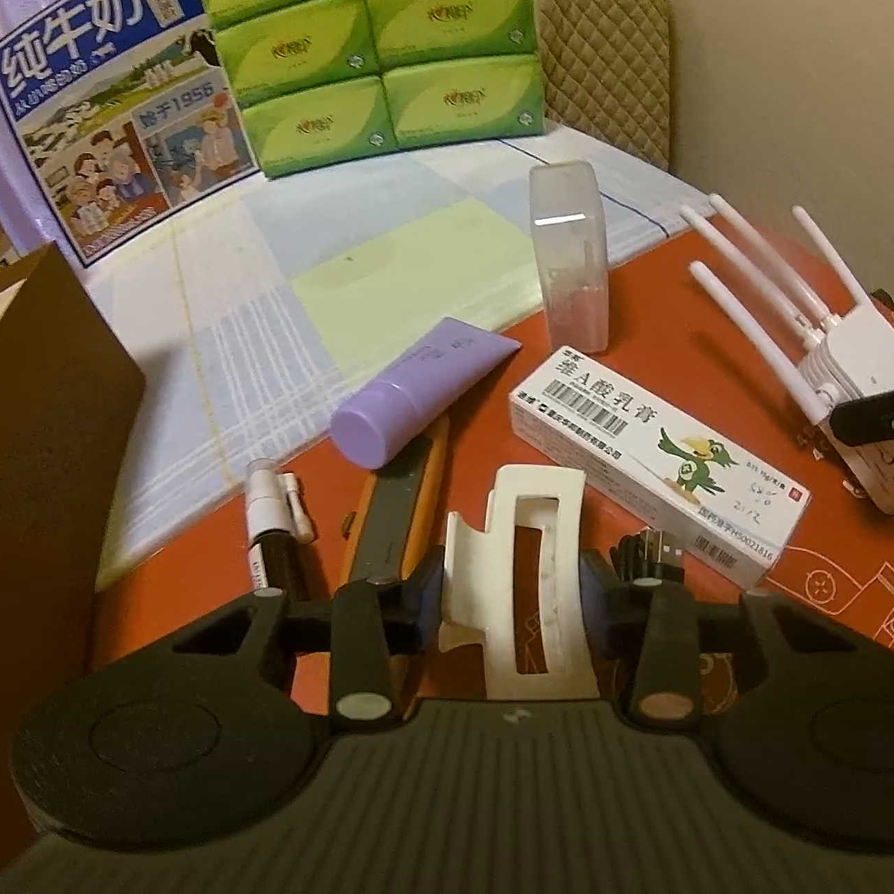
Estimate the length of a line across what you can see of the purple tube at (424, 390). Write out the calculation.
True span ≈ 2.9 cm
Edge pixels: (397, 359), (442, 411)
Span in pixels = √((442 - 397)² + (411 - 359)²) = 69 px
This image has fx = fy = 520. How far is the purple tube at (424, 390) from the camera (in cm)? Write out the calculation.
Depth = focal length × true span / span in pixels = 520 × 2.9 / 69 = 21.9 cm
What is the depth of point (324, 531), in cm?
21.0
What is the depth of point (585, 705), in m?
0.06
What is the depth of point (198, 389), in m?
0.26
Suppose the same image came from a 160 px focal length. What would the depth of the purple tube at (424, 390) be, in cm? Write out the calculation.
Depth = focal length × true span / span in pixels = 160 × 2.9 / 69 = 6.7 cm
